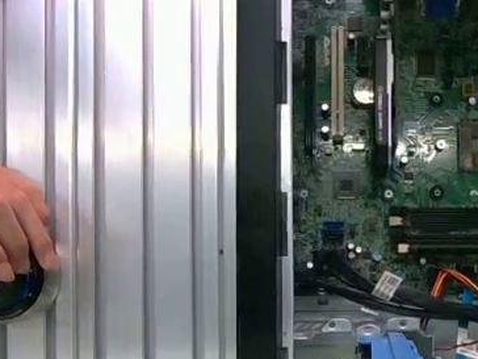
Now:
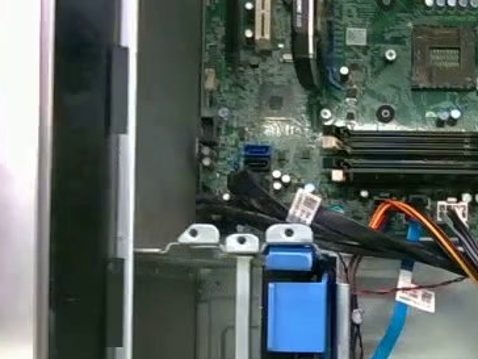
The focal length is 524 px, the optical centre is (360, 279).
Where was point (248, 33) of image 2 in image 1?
[325, 129]
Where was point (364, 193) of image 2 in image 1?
[423, 261]
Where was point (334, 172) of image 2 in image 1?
[399, 246]
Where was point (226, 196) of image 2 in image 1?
[309, 265]
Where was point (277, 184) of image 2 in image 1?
[351, 254]
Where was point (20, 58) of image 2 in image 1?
[127, 146]
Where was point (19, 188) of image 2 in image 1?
[127, 255]
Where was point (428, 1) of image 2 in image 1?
[472, 101]
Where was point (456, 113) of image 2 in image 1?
out of view
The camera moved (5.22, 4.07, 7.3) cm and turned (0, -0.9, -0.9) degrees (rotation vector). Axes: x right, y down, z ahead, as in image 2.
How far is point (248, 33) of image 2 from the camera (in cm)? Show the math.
Match in image 1: (325, 129)
Lens distortion: small
Without the rotation = (325, 129) rotated by (0, 0.9, 0.9) degrees = (336, 129)
Shift in y = 129 - 33 = 96 px
Pixels from centre = 129 - 279 = -150 px
Depth = (focal length × move down - pixels from centre × move ahead) / shift = (524 × 4.07 - (-150) × 7.3) / 96 = (2132.68 - (-1095)) / 96 = 3227.68 / 96 = 33.6 cm
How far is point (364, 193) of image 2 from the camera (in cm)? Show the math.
Match in image 1: (423, 261)
Lens distortion: small
Without the rotation = (423, 261) rotated by (0, 0.9, 0.9) degrees = (432, 262)
Shift in y = 262 - 193 = 69 px
Pixels from centre = 262 - 279 = -17 px
Depth = (focal length × move down - pixels from centre × move ahead) / shift = (524 × 4.07 - (-17) × 7.3) / 69 = (2132.68 - (-124.1)) / 69 = 2256.78 / 69 = 32.7 cm
